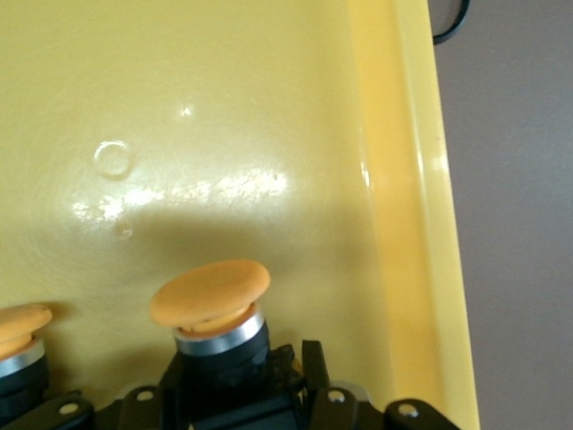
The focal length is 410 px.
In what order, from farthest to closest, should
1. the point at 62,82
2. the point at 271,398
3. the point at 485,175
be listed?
the point at 485,175 → the point at 62,82 → the point at 271,398

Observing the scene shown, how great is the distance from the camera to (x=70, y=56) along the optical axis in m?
0.165

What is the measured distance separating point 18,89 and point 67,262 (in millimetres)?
72

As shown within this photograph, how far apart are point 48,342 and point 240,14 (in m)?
0.160

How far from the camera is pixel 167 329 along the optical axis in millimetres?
172

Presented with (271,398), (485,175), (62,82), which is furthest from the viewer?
(485,175)

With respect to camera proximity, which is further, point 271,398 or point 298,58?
point 298,58

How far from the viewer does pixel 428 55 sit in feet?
0.545

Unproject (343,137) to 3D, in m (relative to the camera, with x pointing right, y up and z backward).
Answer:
(0.026, 0.036, -0.188)

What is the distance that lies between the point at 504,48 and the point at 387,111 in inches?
3.25

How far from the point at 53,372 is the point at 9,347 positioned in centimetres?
2.9

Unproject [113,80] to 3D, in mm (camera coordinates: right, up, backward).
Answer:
(-72, 56, -168)

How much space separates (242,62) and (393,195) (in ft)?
0.291

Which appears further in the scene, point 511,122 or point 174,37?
point 511,122

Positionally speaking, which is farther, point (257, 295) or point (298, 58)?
point (298, 58)

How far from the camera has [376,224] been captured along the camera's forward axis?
188mm

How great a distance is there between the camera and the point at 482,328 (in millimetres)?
201

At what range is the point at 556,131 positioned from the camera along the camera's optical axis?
0.212 m

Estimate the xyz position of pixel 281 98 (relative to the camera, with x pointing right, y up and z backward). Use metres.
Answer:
(-0.002, 0.052, -0.182)

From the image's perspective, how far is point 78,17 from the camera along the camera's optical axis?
0.542 ft

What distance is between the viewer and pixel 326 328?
0.186 metres

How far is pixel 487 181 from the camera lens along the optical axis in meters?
0.203
